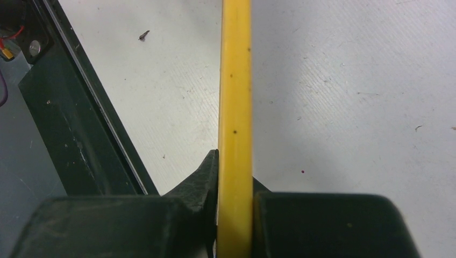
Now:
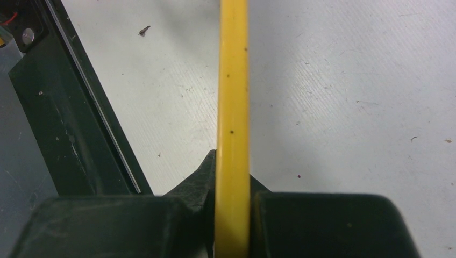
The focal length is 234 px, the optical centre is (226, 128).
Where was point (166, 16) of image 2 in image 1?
[165, 20]
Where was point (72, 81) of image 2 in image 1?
[77, 89]
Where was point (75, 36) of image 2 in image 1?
[78, 46]
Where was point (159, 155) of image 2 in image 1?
[163, 157]
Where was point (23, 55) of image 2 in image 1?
[31, 66]
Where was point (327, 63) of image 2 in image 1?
[326, 56]
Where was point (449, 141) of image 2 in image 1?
[455, 129]
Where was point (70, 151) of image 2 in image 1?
[78, 157]
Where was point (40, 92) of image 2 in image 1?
[47, 101]
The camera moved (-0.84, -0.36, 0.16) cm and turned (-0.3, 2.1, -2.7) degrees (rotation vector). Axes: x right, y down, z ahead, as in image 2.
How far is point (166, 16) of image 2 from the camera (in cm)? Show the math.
Same point in image 1: (165, 20)
Lens distortion: small
With the camera's turn undone = (165, 20) rotated by (0.3, -2.1, 2.7) degrees = (161, 14)
Shift in x = 161 - 166 = -5 px, too small to triangulate
Depth by eye ~ 33.5 cm
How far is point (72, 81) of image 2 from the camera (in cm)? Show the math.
Same point in image 1: (77, 89)
Lens distortion: small
With the camera's turn undone = (77, 89) rotated by (0.3, -2.1, 2.7) degrees = (67, 79)
Shift in x = 67 - 72 = -5 px, too small to triangulate
Depth by eye ~ 38.8 cm
